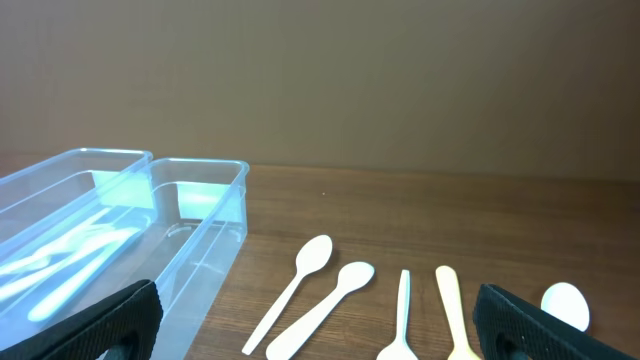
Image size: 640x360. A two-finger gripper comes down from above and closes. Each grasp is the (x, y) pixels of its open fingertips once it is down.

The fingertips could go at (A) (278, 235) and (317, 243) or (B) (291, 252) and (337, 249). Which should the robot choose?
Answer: B

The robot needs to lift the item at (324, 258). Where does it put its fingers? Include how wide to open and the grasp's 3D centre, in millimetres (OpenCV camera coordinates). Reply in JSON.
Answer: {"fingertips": [[292, 252], [337, 263]], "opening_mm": 57, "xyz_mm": [-3, 95, 388]}

